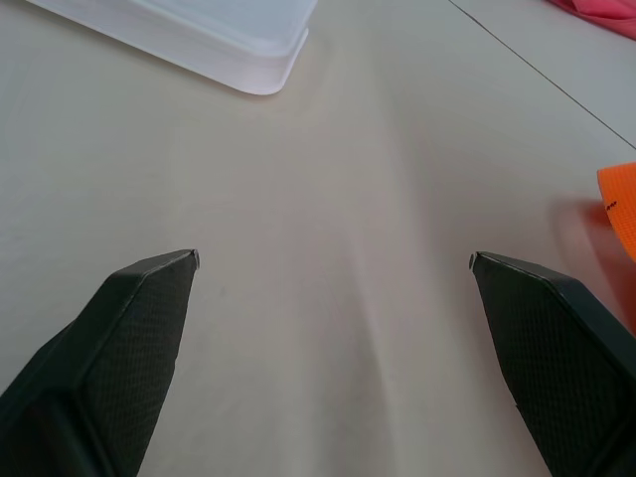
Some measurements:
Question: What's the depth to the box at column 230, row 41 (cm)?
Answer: 15.8 centimetres

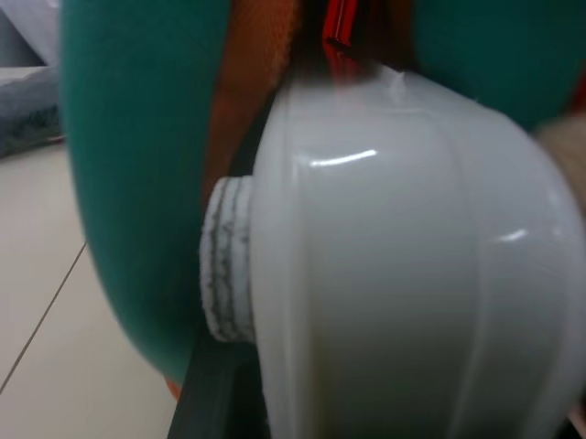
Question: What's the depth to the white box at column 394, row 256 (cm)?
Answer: 5.1 centimetres

